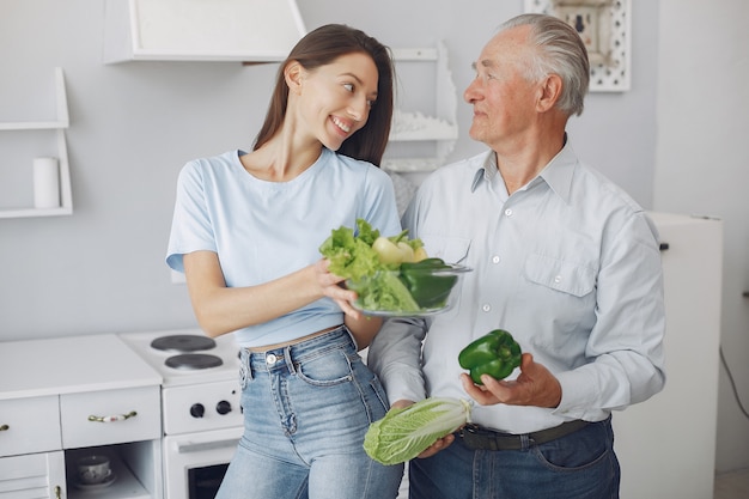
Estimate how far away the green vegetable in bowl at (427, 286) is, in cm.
159.6
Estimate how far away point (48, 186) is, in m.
3.10
